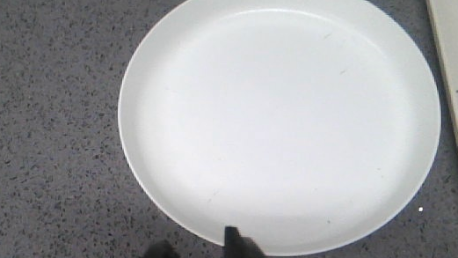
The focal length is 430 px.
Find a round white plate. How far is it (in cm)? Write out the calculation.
Position in the image: (279, 117)
Opposite edges: (123, 82), (436, 147)
Size in the image = sqrt((436 - 123)**2 + (147 - 82)**2) = 320 px
Actual size ~ 18.3 cm
Depth = focal length * actual size / size in the image = 430 * 18.3 / 320 = 24.6 cm
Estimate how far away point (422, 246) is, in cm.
23.6
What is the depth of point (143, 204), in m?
0.259
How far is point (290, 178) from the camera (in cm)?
25.4
